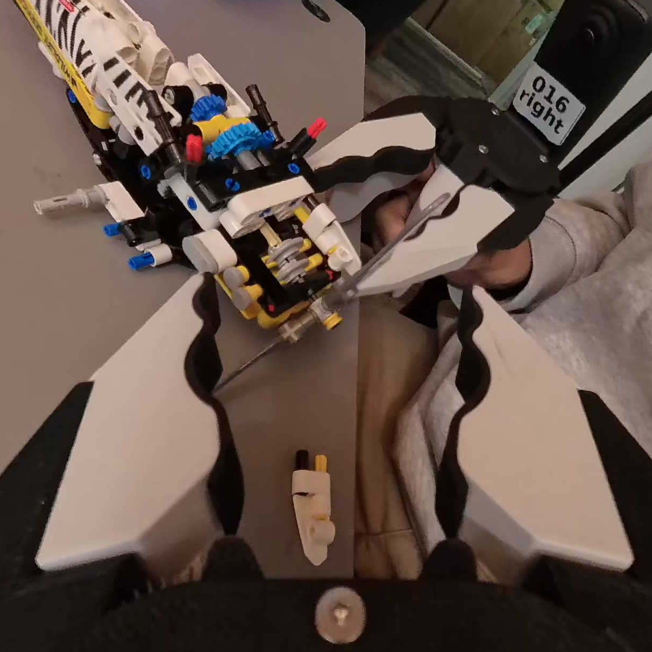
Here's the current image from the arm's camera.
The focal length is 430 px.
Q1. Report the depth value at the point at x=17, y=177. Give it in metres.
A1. 0.174 m

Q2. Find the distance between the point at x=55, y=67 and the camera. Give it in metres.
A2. 0.203 m

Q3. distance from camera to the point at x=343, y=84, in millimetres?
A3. 391 mm

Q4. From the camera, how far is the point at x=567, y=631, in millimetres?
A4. 48 mm

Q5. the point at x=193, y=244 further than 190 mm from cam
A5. no

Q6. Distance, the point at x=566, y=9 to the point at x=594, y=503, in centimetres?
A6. 22.0 cm

